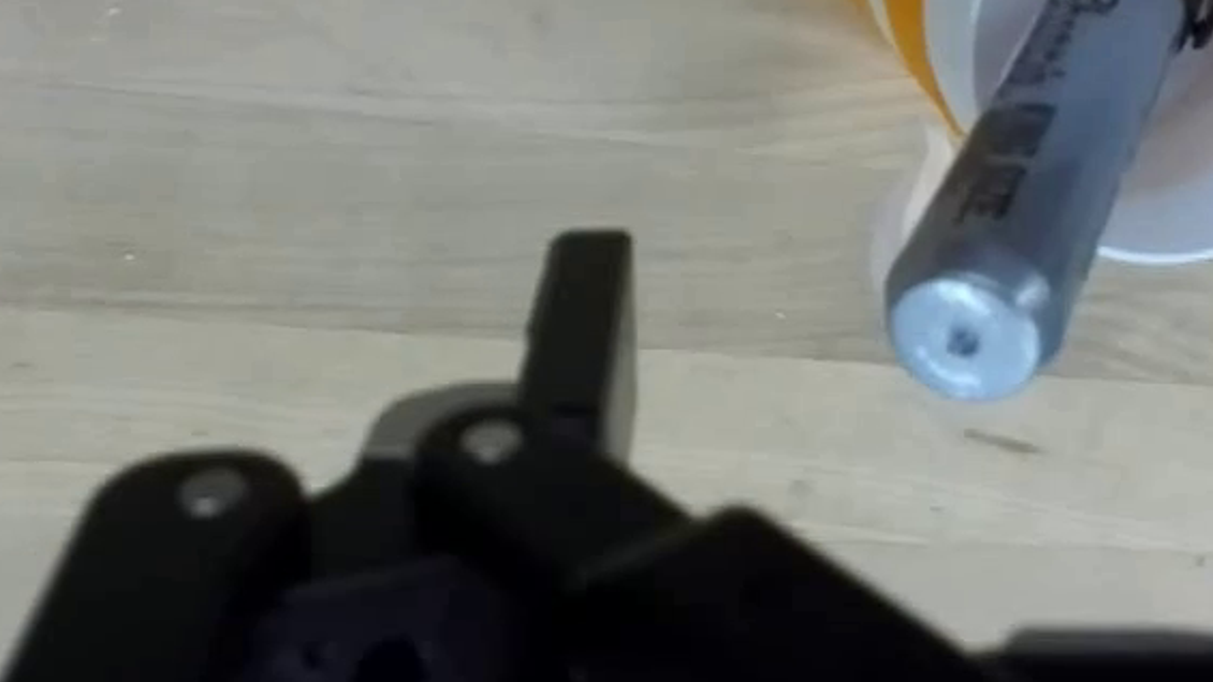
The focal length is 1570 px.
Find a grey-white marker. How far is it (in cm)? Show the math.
Pixel: (1050, 129)
Edges: (996, 93), (1134, 157)
Span in the image = √((1134 - 996)² + (157 - 93)²) = 152 px
Physical span ≈ 1.9 cm
Distance from the camera = focal length · physical span / span in the image = 1570 · 1.9 / 152 = 19.6 cm
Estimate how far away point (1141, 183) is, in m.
0.246
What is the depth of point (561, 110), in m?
0.288
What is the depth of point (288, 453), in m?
0.299
